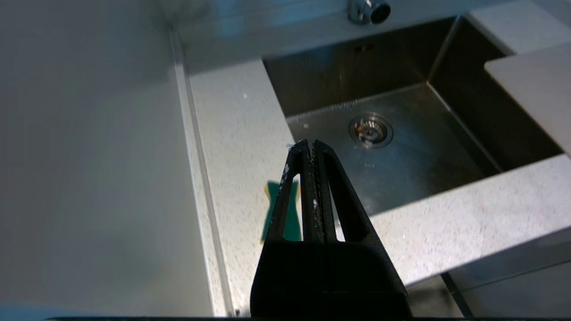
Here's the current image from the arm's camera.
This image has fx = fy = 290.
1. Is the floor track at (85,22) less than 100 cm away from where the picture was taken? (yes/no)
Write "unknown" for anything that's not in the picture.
unknown
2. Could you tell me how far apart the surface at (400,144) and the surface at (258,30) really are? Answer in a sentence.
The vector from the surface at (400,144) to the surface at (258,30) has a length of 45.0 cm.
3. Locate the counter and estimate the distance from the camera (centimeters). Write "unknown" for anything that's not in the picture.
(240,133), 51.3 cm
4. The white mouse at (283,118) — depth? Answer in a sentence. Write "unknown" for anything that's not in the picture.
unknown
